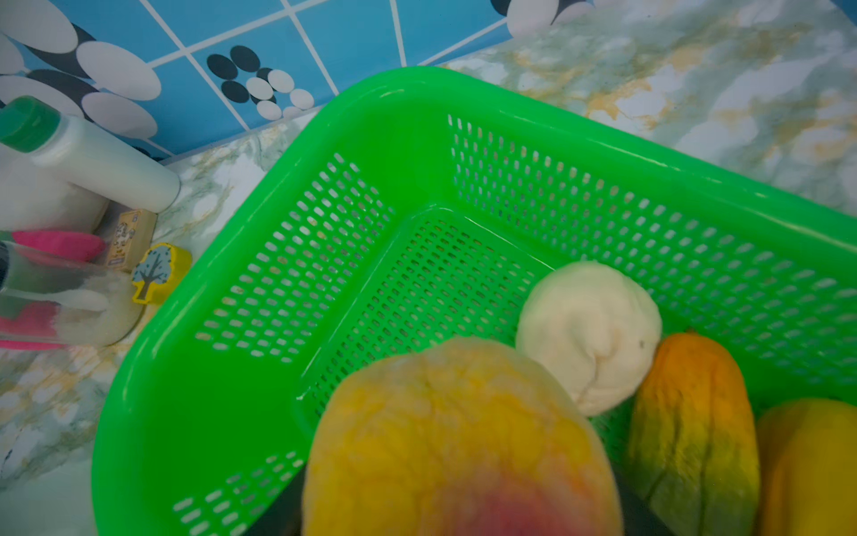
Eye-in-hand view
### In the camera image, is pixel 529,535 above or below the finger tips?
Below.

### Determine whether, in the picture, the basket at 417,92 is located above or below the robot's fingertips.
Above.

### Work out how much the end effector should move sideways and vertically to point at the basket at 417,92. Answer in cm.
2 to the left and 9 up

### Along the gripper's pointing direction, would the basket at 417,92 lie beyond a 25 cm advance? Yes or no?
No.

